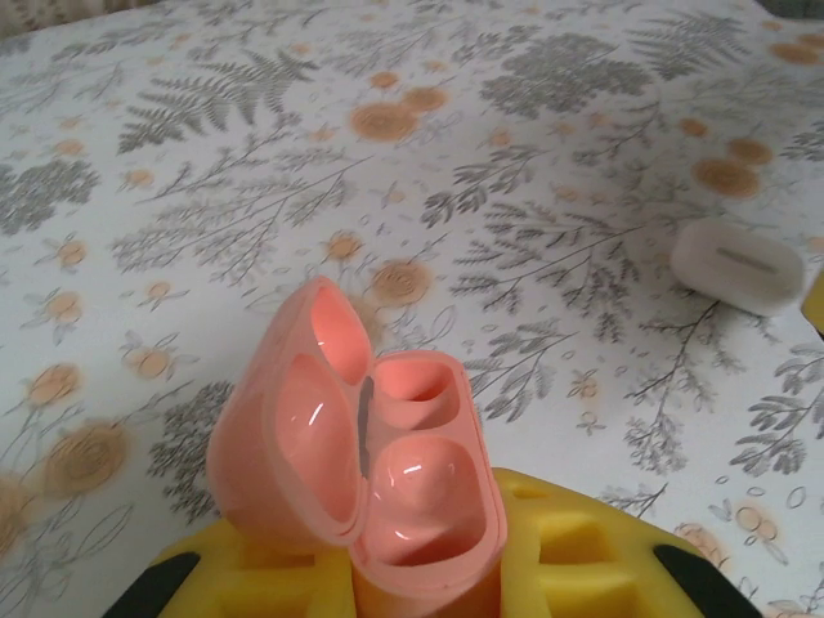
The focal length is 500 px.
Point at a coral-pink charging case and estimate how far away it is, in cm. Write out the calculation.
Position in the image: (341, 447)
Opposite edges: (240, 382), (505, 528)
Apparent span = sqrt((505 - 240)^2 + (528 - 382)^2) = 303 px
Physical span ≈ 4.1 cm
Distance = focal length * physical span / apparent span = 500 * 4.1 / 303 = 6.8 cm
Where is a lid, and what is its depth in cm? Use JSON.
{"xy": [287, 460], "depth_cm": 6.3}
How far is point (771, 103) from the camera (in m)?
0.369
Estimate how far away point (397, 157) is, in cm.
30.9
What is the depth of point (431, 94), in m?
0.358
